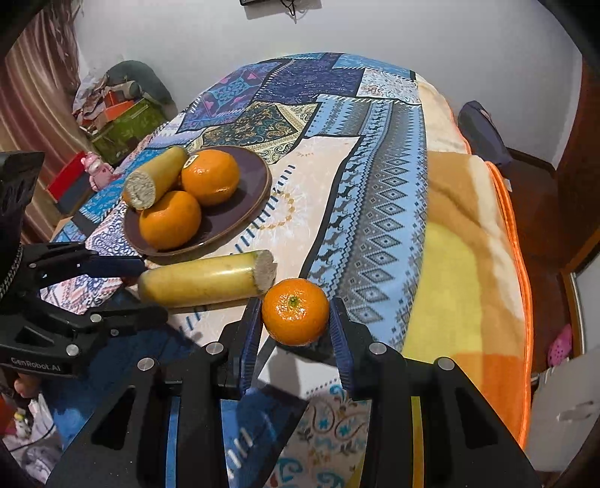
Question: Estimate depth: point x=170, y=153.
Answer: 0.217 m

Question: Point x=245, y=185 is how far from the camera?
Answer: 0.261 m

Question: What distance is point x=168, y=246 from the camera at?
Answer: 0.195 m

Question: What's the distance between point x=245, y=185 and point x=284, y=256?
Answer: 0.116 m

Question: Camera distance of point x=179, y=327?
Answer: 0.165 m

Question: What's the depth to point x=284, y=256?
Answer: 0.193 m

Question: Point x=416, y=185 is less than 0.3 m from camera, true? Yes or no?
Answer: yes

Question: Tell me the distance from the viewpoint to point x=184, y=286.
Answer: 0.160 m

